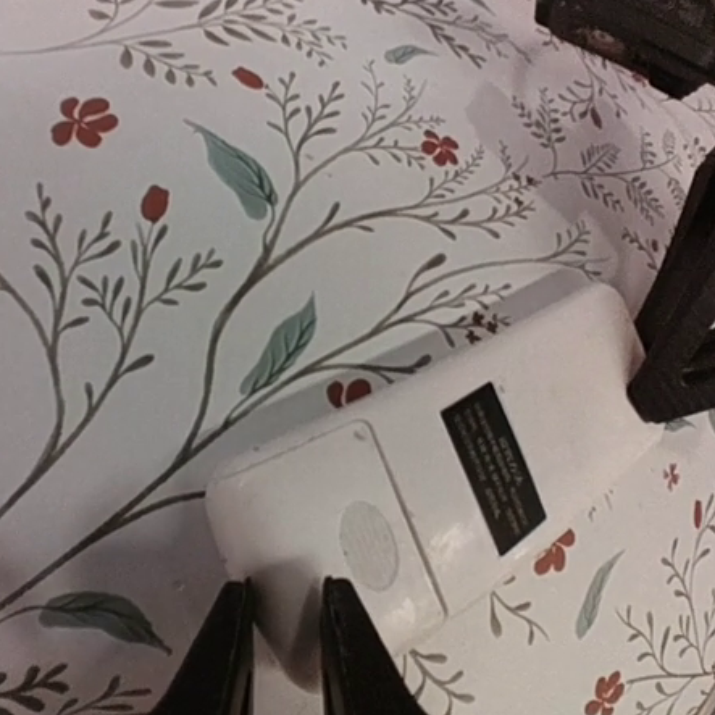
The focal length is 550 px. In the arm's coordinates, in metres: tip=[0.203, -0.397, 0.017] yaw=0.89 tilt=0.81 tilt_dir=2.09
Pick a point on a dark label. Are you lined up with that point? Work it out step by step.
Dark label: at (491, 457)
Spot straight below the gripper: (289, 605)
Offset right in the image ≈ 0.047 m
Offset up in the image ≈ 0.028 m
Image right, in the arm's axes = (cos(yaw), sin(yaw)) = (cos(0.89), sin(0.89)) = (0.629, 0.777)
Image up, in the arm's axes = (-sin(yaw), cos(yaw)) = (-0.777, 0.629)
Move = offset right · image right + offset up · image up = 0.047 · (0.629, 0.777) + 0.028 · (-0.777, 0.629) = (0.008, 0.054) m
New position = tip + move = (0.203, -0.397) + (0.008, 0.054) = (0.211, -0.343) m
Distance to move = √(0.008² + 0.054²) = 0.055 m
Lined up (within 0.02 m)? 0.055 ≥ 0.02, so no
